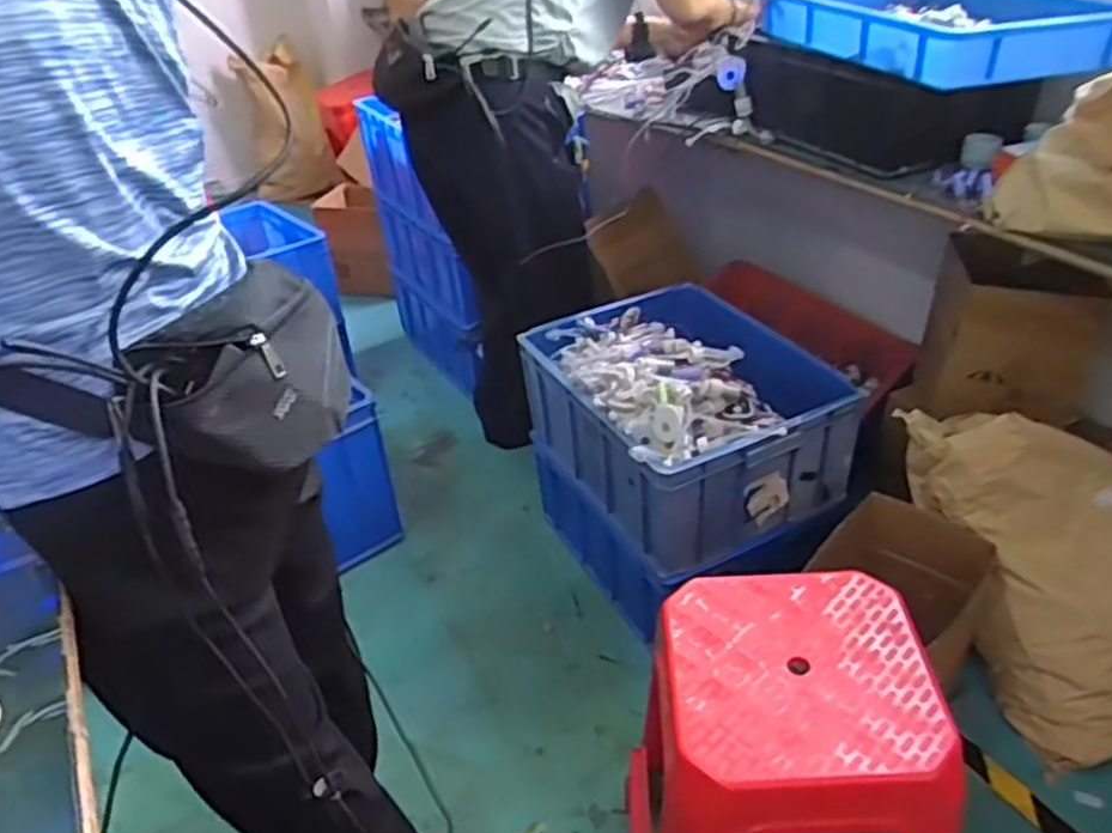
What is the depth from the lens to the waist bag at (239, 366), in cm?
69.3
